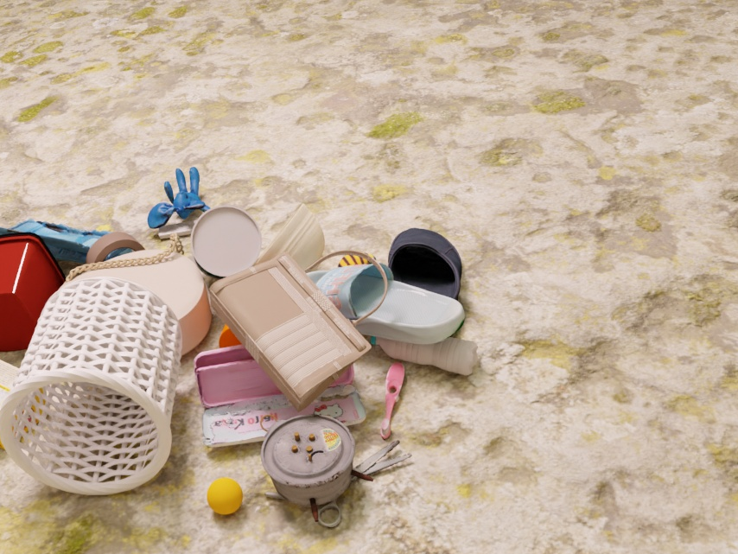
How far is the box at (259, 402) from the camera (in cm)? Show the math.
Edges: (199, 399), (354, 378)
Real size across the line of sight ≈ 19.3 cm
Size in the image = √((354 - 199)² + (399 - 378)²) = 156 px
Focal length ≈ 790 px
Distance from the camera = focal length × real size / size in the image = 790 × 19.3 / 156 = 97.7 cm
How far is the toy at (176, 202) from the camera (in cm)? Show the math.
Edges: (148, 225), (207, 205)
Real size across the line of sight ≈ 10.9 cm
Size in the image = √((207 - 148)² + (225 - 205)²) = 62 px
Distance from the camera = focal length × real size / size in the image = 790 × 10.9 / 62 = 138.9 cm
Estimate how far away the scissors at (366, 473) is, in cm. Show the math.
Edges: (265, 497), (400, 442)
Real size across the line of sight ≈ 16.5 cm
Size in the image = √((400 - 265)² + (497 - 442)²) = 146 px
Distance from the camera = focal length × real size / size in the image = 790 × 16.5 / 146 = 89.3 cm
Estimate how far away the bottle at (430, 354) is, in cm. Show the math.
Edges: (377, 339), (477, 363)
Real size across the line of sight ≈ 13.4 cm
Size in the image = √((477 - 377)² + (363 - 339)²) = 103 px
Distance from the camera = focal length × real size / size in the image = 790 × 13.4 / 103 = 102.8 cm
